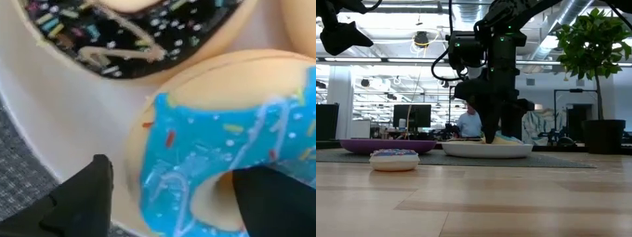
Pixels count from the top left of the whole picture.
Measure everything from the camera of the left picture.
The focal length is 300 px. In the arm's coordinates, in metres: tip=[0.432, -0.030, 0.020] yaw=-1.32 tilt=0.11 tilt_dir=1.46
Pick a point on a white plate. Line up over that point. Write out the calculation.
White plate: at (47, 127)
Spot straight below the gripper: (173, 166)
Gap right in the picture ≈ -0.049 m
Gap up in the picture ≈ 0.010 m
Picture right, in the arm's axes = (cos(yaw), sin(yaw)) = (cos(-1.32), sin(-1.32)) = (0.248, -0.969)
Picture up, in the arm's axes = (-sin(yaw), cos(yaw)) = (0.969, 0.248)
Move = gap right × picture right + gap up × picture up = -0.049 × (0.248, -0.969) + 0.010 × (0.969, 0.248) = (-0.002, 0.050) m
Goal = tip + move = (0.432, -0.030) + (-0.002, 0.050) = (0.430, 0.020) m
Length of the move = √((-0.002)² + 0.050²) = 0.050 m
Lined up to begin with (within 0.02 m)? 0.050 ≥ 0.02, so no
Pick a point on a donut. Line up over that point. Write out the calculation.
Donut: at (255, 160)
Spot straight below the gripper: (173, 166)
Gap right in the picture ≈ 0.023 m
Gap up in the picture ≈ 0.013 m
Picture right, in the arm's axes = (cos(yaw), sin(yaw)) = (cos(-1.32), sin(-1.32)) = (0.248, -0.969)
Picture up, in the arm's axes = (-sin(yaw), cos(yaw)) = (0.969, 0.248)
Move = gap right × picture right + gap up × picture up = 0.023 × (0.248, -0.969) + 0.013 × (0.969, 0.248) = (0.018, -0.019) m
Goal = tip + move = (0.432, -0.030) + (0.018, -0.019) = (0.450, -0.049) m
Length of the move = √(0.018² + (-0.019)²) = 0.026 m
Lined up to begin with (within 0.02 m)? 0.026 ≥ 0.02, so no
